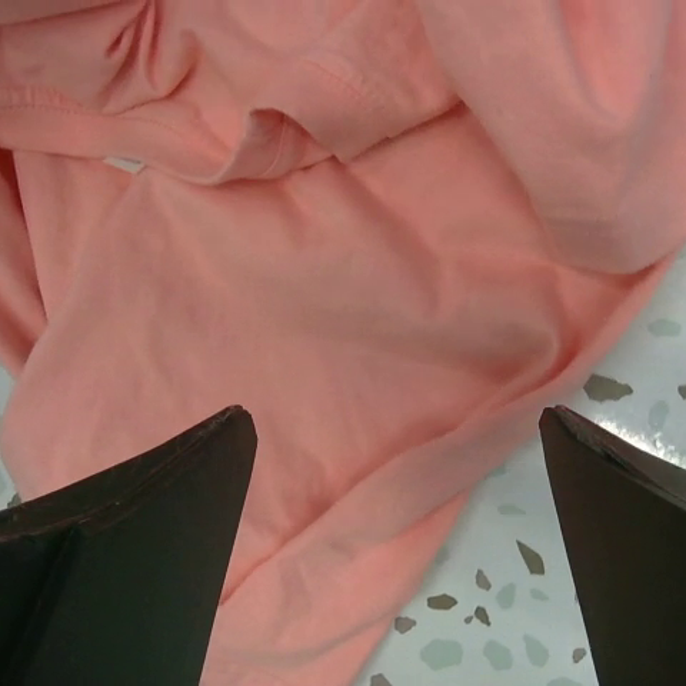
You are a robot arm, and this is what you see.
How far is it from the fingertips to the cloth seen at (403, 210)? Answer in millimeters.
104

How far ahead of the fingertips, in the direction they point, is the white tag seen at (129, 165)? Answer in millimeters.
140

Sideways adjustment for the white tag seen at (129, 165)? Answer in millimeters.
119 left

